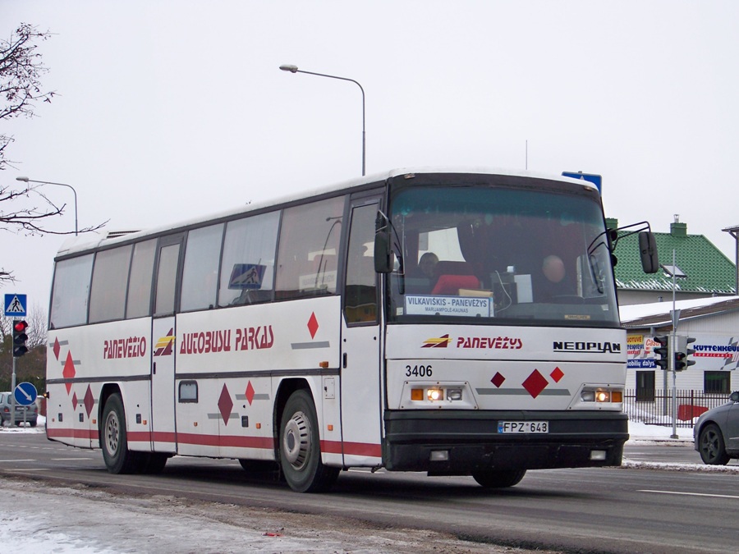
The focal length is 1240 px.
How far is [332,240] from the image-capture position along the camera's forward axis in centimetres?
1344

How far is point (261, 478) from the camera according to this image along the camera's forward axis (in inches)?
675

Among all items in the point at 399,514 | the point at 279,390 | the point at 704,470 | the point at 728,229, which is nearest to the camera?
the point at 399,514

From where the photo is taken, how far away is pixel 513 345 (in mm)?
12312

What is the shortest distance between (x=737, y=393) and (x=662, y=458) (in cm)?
434

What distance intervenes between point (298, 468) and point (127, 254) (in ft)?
21.2

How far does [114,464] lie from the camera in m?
18.6

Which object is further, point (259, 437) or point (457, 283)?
point (259, 437)

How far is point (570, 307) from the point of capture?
12672mm

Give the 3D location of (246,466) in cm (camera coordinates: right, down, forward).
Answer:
(-181, 280, 1831)

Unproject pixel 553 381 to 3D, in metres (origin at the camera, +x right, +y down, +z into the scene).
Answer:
(1.85, 1.05, 12.48)

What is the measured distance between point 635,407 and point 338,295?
40617 mm

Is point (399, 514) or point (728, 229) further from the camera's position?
point (728, 229)

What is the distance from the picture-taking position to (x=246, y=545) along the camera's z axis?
8.40 meters

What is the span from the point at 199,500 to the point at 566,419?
3808 mm

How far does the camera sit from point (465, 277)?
1231 centimetres

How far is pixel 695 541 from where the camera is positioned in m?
8.90

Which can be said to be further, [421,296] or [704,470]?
[704,470]

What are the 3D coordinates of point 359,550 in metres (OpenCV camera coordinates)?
(-0.07, 1.81, 8.18)

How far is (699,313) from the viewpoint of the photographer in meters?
60.0

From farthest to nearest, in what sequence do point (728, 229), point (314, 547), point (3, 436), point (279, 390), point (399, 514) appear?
point (728, 229)
point (3, 436)
point (279, 390)
point (399, 514)
point (314, 547)

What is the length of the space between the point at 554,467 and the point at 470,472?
2.78 ft

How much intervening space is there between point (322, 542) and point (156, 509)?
3170 millimetres
